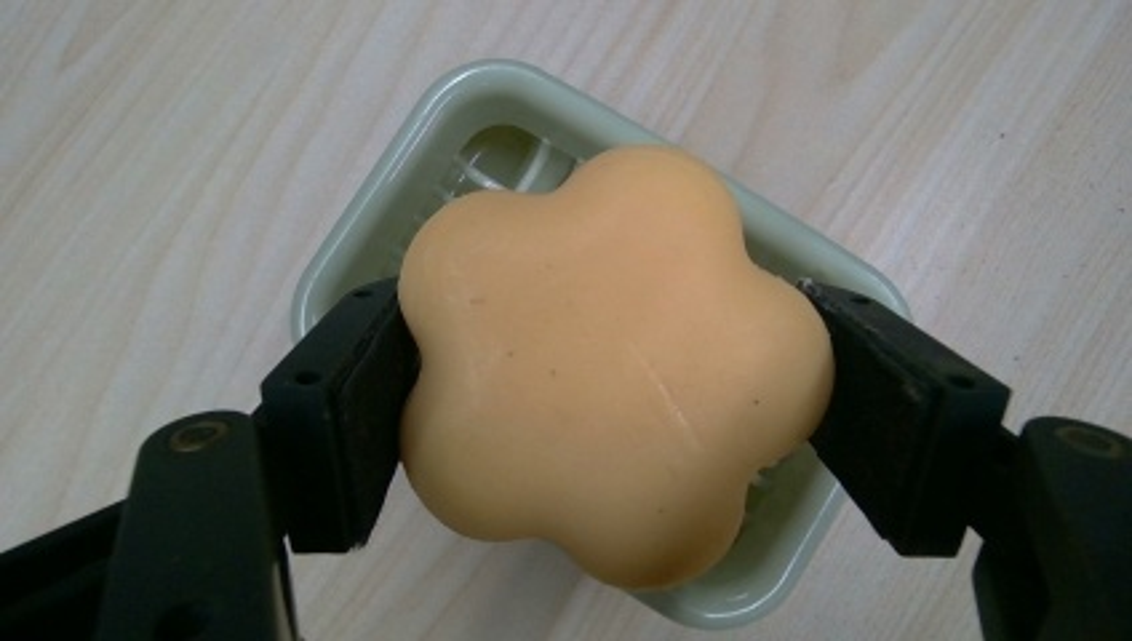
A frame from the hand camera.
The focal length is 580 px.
will need to grip the orange flower-shaped soap, how wide is it
I need it in millimeters. Roughly is fine. Reply in plain English. My estimate is 57 mm.
